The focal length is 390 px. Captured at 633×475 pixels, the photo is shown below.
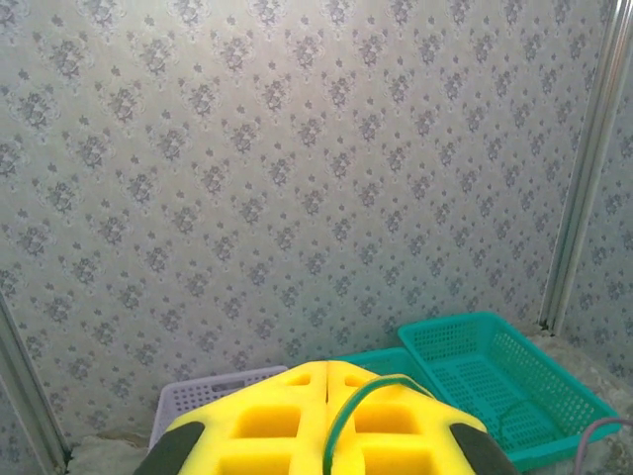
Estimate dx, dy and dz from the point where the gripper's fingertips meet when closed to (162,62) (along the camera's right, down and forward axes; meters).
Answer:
(-0.240, -0.298, 0.485)

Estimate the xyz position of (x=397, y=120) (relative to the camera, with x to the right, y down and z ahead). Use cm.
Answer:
(14.3, -22.2, 73.0)

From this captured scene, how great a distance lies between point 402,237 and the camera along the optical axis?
830 mm

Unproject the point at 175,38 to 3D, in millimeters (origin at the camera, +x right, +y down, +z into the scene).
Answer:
(-217, -297, 572)

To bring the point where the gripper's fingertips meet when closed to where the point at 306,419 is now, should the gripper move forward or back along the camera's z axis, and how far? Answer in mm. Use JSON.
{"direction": "back", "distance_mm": 27}

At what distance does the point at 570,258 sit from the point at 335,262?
0.630 metres

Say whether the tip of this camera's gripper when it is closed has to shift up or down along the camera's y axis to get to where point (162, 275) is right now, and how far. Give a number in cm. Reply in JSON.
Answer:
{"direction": "down", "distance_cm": 3.2}

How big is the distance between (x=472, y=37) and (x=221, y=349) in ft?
2.553

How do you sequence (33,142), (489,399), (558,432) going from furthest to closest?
(489,399)
(558,432)
(33,142)

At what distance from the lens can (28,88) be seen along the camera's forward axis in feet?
1.768

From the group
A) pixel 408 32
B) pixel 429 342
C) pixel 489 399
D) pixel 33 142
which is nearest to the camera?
pixel 33 142

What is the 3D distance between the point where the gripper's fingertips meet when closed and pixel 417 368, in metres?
0.738

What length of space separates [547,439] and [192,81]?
88.9 cm

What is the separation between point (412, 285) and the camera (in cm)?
88.8

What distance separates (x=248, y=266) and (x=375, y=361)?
0.327 metres

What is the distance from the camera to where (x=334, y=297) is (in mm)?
832

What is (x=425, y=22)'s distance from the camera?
679mm

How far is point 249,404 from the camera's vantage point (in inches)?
2.78

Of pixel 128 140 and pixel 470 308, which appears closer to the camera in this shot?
pixel 128 140

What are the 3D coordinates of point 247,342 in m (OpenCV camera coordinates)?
(-0.153, 0.218, 0.806)

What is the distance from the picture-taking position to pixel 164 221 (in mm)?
664

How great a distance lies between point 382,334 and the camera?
0.914 m

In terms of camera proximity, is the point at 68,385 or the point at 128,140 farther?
the point at 68,385

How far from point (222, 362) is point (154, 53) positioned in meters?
0.582

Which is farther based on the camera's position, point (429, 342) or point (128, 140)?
point (429, 342)

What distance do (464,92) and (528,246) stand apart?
0.439 metres

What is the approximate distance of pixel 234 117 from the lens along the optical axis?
639mm
